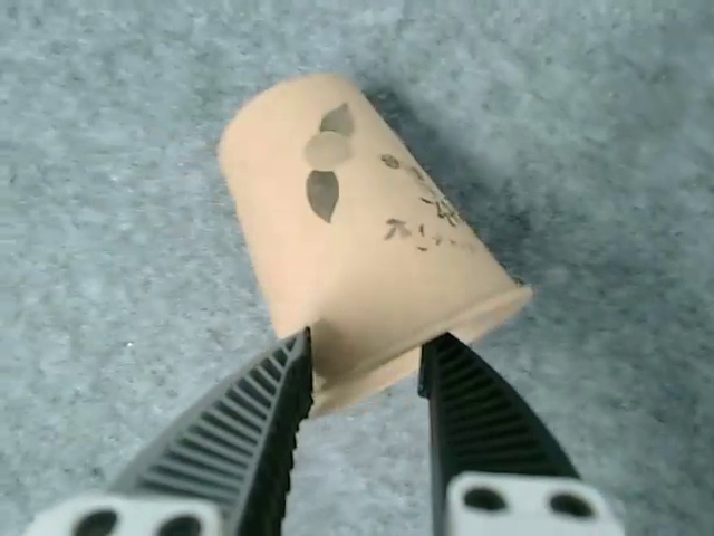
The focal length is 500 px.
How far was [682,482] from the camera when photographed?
0.621 feet

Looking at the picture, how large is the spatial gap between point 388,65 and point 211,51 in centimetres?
6.9

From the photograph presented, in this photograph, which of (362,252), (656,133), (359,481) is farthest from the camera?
(359,481)

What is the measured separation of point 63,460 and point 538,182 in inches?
8.88

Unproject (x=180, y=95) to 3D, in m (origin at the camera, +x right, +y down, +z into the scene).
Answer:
(-0.069, -0.068, 0.198)

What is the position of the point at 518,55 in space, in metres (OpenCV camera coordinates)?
(0.059, -0.077, 0.183)

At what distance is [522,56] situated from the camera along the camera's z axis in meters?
0.183

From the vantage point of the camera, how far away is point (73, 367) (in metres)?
0.212

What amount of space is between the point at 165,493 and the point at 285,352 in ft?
0.141

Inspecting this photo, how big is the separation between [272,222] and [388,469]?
11.1cm

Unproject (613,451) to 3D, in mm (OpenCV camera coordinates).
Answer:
(97, 69, 191)

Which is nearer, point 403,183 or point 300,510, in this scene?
point 403,183

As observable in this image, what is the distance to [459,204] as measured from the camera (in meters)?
0.190

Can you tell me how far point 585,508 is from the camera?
0.240 feet

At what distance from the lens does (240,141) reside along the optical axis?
0.545 ft

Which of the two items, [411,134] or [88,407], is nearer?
[411,134]

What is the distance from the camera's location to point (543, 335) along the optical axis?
0.625 ft

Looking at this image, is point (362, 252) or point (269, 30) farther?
point (269, 30)

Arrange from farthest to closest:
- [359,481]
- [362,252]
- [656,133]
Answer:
[359,481]
[656,133]
[362,252]

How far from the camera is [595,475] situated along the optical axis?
19.3 cm

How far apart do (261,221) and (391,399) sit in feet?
0.292

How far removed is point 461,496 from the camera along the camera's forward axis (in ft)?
0.243

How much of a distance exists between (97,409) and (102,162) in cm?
10.2
